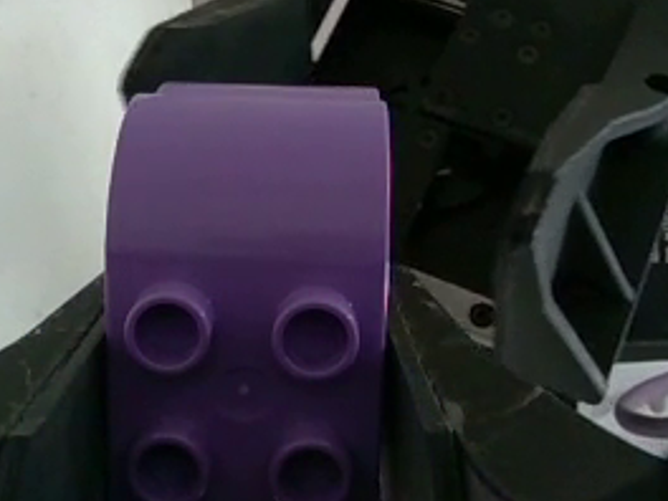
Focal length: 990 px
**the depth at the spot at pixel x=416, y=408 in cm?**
9.4

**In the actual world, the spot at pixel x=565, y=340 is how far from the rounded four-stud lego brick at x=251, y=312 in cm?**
8.9

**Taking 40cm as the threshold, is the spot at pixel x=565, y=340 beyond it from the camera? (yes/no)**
no

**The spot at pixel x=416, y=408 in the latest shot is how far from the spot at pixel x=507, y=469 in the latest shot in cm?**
2.0

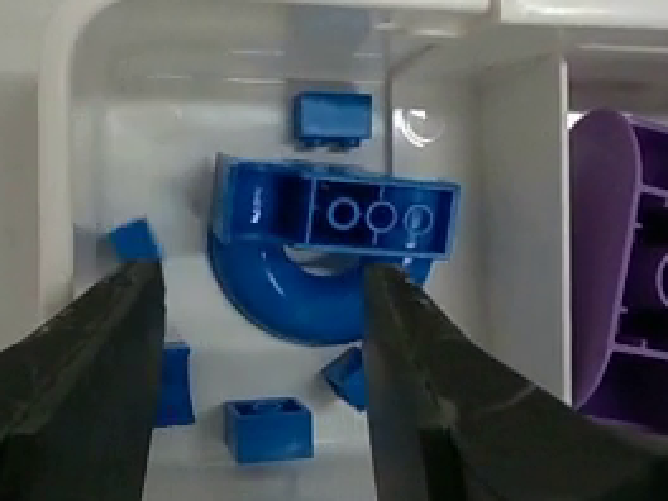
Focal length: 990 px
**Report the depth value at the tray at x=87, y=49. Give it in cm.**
15.5

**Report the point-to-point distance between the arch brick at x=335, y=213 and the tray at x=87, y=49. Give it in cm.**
6.3

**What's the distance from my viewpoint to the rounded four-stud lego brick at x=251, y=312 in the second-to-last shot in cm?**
11.4

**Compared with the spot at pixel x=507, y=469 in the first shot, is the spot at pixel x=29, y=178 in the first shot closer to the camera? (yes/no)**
no

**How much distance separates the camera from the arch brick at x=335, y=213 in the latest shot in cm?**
19.8

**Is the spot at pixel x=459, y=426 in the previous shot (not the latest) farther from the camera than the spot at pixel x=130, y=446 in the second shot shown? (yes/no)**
no

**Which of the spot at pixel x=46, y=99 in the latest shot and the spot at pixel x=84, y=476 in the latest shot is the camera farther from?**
spot at pixel x=46, y=99 in the latest shot

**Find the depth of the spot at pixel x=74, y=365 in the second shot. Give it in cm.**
10.1

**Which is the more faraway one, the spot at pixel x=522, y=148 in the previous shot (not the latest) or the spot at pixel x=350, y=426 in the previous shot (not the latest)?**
spot at pixel x=522, y=148 in the previous shot (not the latest)

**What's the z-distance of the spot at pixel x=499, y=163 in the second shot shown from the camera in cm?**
21.5

